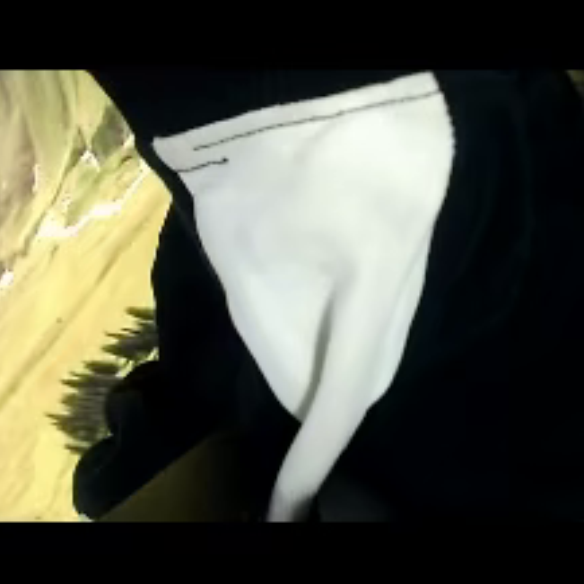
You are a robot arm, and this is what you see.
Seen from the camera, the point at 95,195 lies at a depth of 0.394 m.
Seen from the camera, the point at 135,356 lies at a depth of 0.373 m.
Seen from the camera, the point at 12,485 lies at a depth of 0.355 m.
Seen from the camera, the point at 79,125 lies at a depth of 0.404 m.
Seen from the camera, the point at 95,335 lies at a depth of 0.375 m.
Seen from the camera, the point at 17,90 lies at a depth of 0.404 m.
